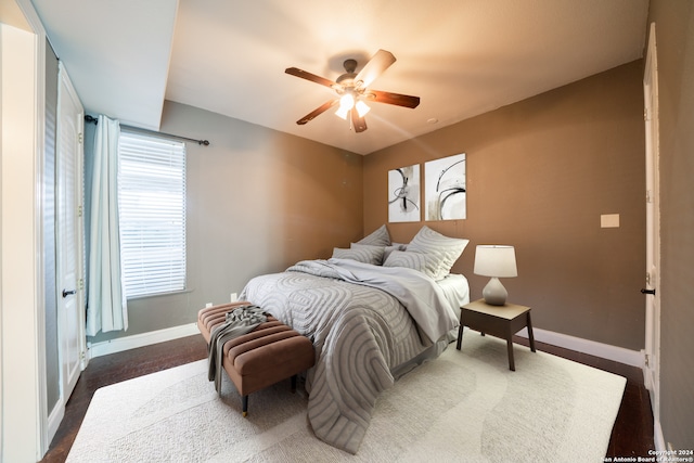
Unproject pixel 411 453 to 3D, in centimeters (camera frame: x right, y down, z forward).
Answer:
(34, 118, 138)

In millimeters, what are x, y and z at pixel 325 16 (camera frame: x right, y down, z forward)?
(-148, -1502, 1808)

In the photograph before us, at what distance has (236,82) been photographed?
8.59ft

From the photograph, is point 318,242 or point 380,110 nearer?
point 380,110

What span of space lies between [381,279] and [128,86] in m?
2.63

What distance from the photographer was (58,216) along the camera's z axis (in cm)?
173

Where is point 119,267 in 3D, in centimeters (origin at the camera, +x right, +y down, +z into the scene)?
(-225, 35, 256)

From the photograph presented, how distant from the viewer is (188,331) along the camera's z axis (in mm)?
3035

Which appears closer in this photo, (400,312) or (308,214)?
(400,312)

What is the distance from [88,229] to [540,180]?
4629 millimetres

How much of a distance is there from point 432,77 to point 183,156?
288 centimetres

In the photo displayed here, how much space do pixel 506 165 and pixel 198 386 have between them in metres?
3.78

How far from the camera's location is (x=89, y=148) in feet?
8.31

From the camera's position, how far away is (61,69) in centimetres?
177

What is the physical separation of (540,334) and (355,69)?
131 inches

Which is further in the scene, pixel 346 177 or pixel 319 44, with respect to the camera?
pixel 346 177

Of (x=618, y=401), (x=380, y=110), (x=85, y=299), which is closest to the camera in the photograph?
(x=618, y=401)

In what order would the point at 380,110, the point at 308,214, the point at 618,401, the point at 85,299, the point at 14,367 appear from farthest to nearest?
the point at 308,214, the point at 380,110, the point at 85,299, the point at 618,401, the point at 14,367

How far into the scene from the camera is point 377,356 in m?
1.69

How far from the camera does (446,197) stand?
3.62 metres

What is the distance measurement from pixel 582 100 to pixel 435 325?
264 centimetres

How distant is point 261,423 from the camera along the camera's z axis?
161 centimetres

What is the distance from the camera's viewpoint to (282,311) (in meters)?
2.17
